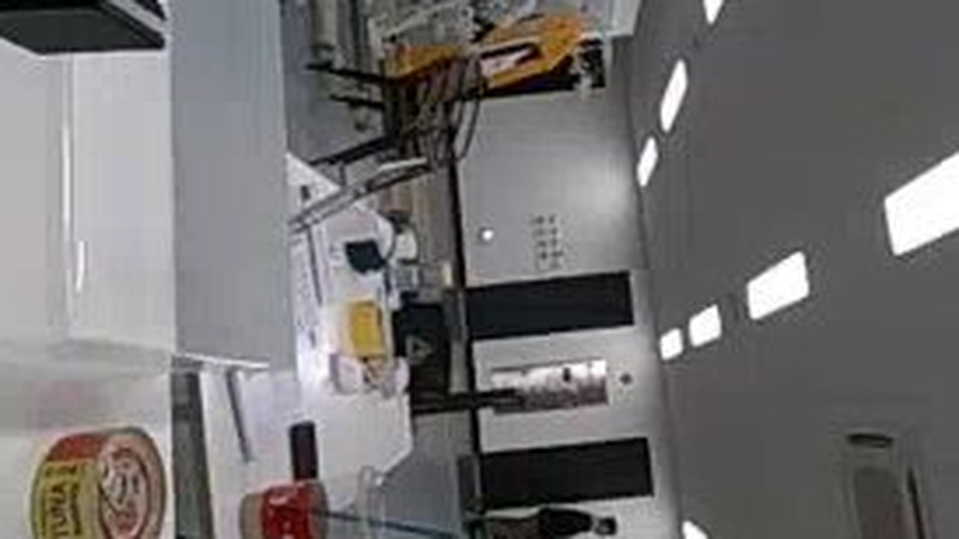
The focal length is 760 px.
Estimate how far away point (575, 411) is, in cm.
799.7
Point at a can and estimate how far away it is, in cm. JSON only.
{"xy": [96, 481], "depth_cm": 37.9}
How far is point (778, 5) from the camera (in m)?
4.450
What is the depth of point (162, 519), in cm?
44.1
